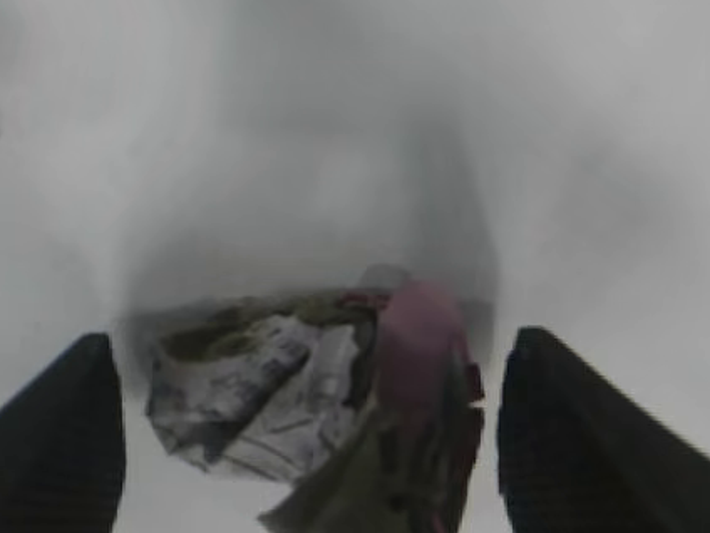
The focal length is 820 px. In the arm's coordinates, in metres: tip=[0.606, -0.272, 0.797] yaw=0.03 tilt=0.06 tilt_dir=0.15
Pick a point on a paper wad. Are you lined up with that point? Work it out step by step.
Paper wad: at (308, 439)
Going straight down, the gripper lands at: (308, 356)
Gap right in the image: about 0.000 m
Gap up in the image: about -0.011 m
Image right, in the arm's axes = (cos(yaw), sin(yaw)) = (cos(0.03), sin(0.03)) = (1.000, 0.030)
Image up, in the arm's axes = (-sin(yaw), cos(yaw)) = (-0.030, 1.000)
Move = gap right * image right + gap up * image up = 0.000 * (1.000, 0.030) + (-0.011) * (-0.030, 1.000) = (0.000, -0.011) m
Goal = tip + move = (0.606, -0.272) + (0.000, -0.011) = (0.606, -0.283) m
Length of the move = sqrt(0.000^2 + (-0.011)^2) = 0.011 m
Lined up (within 0.02 m)? 0.011 < 0.02, so yes
